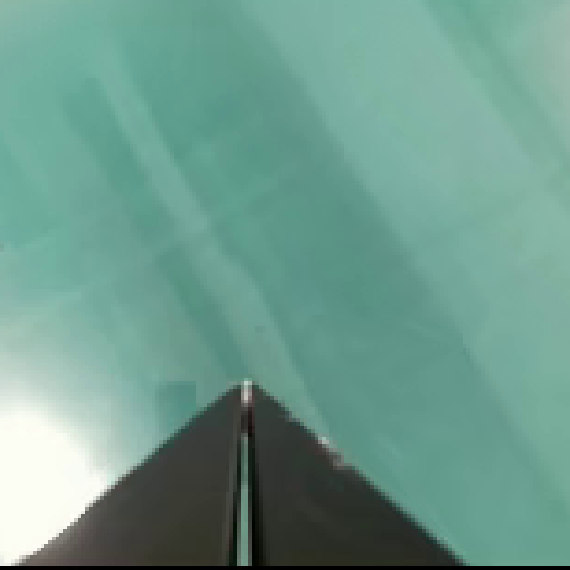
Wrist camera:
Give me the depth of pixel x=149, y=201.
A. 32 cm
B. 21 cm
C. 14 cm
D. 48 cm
D
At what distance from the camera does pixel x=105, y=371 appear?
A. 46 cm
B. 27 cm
A
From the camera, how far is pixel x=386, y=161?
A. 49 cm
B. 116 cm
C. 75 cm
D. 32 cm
A
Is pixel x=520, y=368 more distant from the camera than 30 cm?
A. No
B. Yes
B
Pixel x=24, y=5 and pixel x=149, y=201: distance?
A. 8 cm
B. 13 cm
B
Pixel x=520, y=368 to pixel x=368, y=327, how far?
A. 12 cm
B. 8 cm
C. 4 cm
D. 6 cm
B
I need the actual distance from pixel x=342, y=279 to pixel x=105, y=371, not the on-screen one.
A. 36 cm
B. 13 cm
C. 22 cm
B
